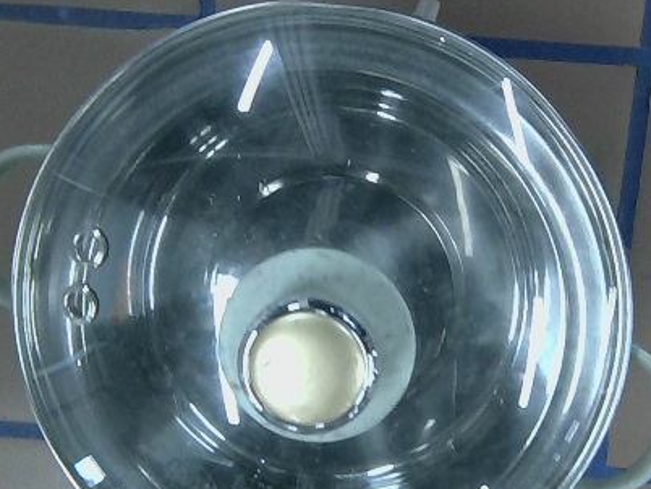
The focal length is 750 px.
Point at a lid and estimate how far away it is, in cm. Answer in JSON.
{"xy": [324, 303], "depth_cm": 24.0}
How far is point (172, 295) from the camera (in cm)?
31.4
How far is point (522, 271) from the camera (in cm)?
31.0
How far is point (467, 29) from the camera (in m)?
0.41
